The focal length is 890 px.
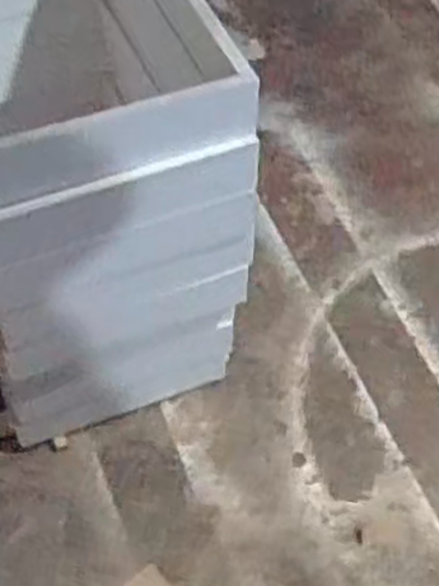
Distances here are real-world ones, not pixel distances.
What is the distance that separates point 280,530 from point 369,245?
62.1 centimetres

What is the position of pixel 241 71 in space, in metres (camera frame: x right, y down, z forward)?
(0.025, -0.252, 1.056)

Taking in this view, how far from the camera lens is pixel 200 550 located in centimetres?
135.3

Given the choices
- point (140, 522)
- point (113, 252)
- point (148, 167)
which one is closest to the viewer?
point (148, 167)

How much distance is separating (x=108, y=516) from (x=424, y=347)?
63.0 centimetres

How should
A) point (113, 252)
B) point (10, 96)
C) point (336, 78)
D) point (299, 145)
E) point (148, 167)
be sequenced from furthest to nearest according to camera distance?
point (336, 78)
point (299, 145)
point (10, 96)
point (113, 252)
point (148, 167)

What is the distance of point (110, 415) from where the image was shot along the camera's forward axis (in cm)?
149.5

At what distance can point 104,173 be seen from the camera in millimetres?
1070

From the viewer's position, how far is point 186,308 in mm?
1347

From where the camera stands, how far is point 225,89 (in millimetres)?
1042

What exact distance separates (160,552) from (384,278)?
66.9 cm

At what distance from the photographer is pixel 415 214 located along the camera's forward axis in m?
1.79

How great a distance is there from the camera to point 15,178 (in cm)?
105.8

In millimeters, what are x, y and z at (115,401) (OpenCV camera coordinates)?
(-174, 181, 1478)

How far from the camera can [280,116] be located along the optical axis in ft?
6.57

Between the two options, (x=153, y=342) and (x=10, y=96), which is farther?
(x=10, y=96)

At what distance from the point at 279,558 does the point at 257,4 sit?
1652 mm

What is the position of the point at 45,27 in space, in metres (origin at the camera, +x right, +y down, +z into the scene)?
(-0.297, -0.449, 1.575)

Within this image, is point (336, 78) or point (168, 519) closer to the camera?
point (168, 519)

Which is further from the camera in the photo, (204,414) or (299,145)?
(299,145)

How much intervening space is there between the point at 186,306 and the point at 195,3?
42.3 cm

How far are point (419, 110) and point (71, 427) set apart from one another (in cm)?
104.3

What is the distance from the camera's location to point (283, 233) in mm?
1752
